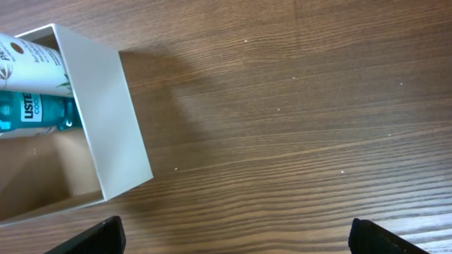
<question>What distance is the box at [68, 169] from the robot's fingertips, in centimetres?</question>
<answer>37.3 centimetres</answer>
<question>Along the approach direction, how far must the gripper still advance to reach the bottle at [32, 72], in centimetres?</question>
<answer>15.9 centimetres</answer>
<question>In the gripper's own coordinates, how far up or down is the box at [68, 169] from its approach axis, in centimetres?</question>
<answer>down by 12.3 centimetres</answer>
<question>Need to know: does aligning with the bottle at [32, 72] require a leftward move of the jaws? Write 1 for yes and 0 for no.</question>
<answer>1</answer>
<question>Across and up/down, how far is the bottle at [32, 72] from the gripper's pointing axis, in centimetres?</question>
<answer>left by 19.5 centimetres and up by 3.1 centimetres</answer>
